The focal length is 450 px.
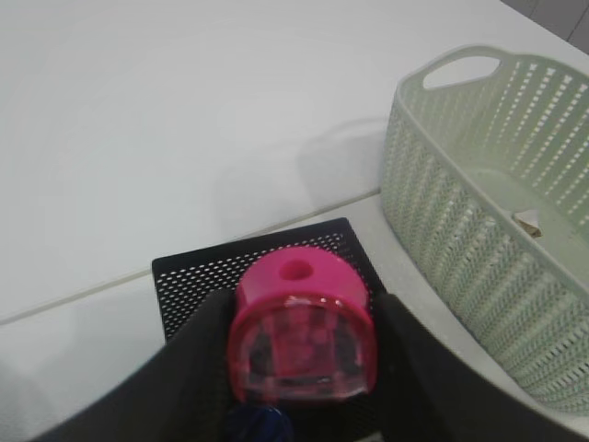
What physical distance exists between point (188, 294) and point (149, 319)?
0.379 ft

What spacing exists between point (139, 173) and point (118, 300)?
0.337 ft

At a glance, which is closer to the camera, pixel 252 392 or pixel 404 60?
pixel 252 392

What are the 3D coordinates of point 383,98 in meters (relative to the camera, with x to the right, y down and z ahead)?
(0.083, -0.101, 0.425)

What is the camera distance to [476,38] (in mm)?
532

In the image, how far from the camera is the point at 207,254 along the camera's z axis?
5.99 inches

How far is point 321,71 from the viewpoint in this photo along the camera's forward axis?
445mm

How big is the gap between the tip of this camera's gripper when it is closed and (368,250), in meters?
0.183

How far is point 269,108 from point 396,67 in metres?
0.156

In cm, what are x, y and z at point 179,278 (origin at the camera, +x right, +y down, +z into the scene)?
(-3.7, 2.3, 14.7)

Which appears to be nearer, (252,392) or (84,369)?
(252,392)

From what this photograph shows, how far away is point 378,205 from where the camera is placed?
327 mm

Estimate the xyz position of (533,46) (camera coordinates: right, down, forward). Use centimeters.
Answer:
(27.8, -18.6, 53.3)

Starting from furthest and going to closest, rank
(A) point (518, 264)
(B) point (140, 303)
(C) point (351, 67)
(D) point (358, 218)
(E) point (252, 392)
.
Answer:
(C) point (351, 67), (D) point (358, 218), (B) point (140, 303), (A) point (518, 264), (E) point (252, 392)

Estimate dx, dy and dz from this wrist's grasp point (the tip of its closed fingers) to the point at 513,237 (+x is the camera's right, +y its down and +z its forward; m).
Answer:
(0.094, -0.018, 0.079)

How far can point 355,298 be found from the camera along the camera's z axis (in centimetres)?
10.2

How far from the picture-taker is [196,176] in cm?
32.7

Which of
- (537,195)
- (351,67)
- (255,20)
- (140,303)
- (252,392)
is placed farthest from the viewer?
(255,20)

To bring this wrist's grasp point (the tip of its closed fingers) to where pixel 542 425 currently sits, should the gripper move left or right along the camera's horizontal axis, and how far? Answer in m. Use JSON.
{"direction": "right", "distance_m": 0.032}

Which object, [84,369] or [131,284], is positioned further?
[131,284]

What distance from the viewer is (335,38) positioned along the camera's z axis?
49.4cm

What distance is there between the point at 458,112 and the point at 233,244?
0.231 metres

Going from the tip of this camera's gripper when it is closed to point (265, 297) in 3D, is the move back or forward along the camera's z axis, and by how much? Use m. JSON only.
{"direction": "back", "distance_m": 0.023}

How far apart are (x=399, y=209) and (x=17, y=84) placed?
0.322m

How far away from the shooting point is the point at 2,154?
1.044 ft

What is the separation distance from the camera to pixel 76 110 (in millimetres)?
360

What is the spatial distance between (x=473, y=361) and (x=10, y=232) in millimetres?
280
